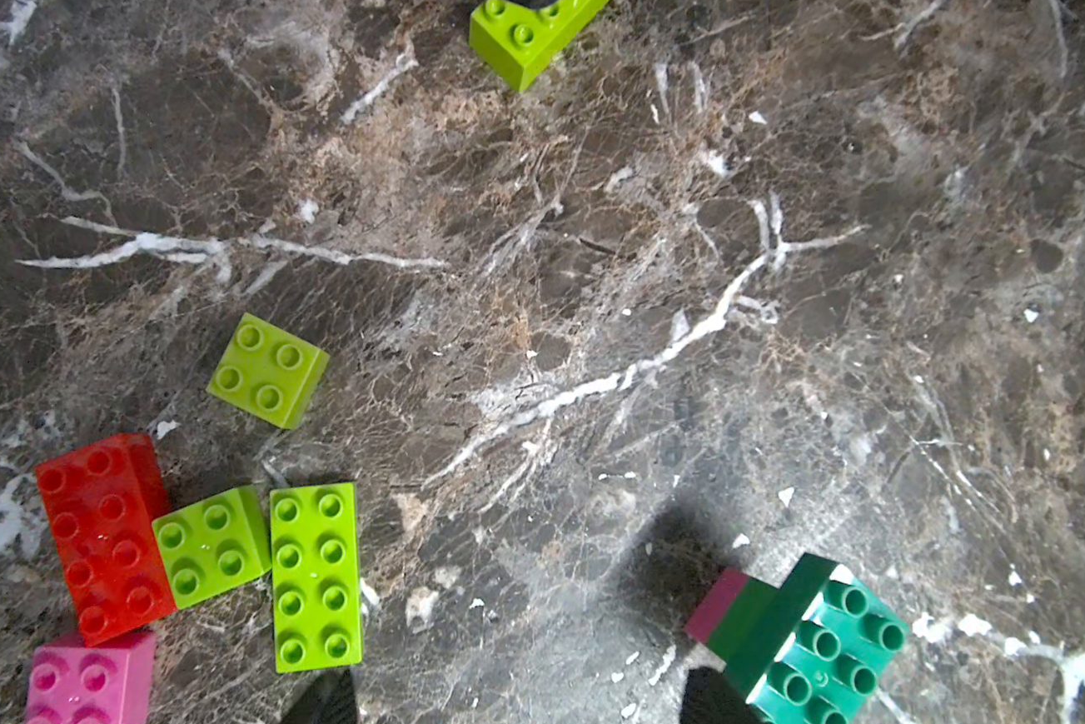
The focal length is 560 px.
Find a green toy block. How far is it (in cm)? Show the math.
Position in the image: (315, 512)
Edges: (273, 579), (359, 576)
Size in the image = sqrt((359 - 273)^2 + (579 - 576)^2) = 86 px
Real size: about 3.2 cm
Distance = focal length * real size / size in the image = 560 * 3.2 / 86 = 20.8 cm
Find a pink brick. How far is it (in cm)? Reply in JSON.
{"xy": [87, 683], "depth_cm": 19.2}
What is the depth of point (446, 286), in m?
0.241
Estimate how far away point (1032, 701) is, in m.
0.247
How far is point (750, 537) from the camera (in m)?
0.242
